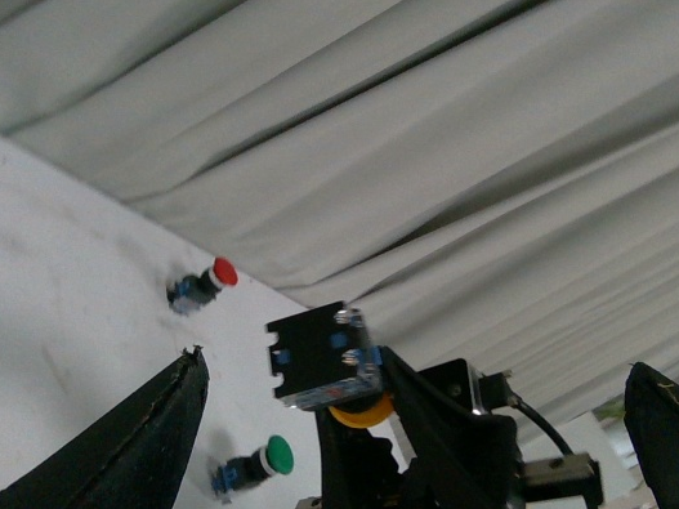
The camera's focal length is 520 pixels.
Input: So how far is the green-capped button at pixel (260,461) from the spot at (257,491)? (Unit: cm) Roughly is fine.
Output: ~9 cm.
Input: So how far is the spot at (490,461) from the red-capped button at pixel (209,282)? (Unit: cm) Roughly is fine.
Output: ~42 cm.
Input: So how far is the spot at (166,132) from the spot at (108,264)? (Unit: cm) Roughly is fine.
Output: ~15 cm.
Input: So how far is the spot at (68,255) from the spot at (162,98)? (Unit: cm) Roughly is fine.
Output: ~17 cm.
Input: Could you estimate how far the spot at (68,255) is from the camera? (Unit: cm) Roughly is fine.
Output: ~49 cm.
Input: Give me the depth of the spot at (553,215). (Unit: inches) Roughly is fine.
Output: ~34 in.
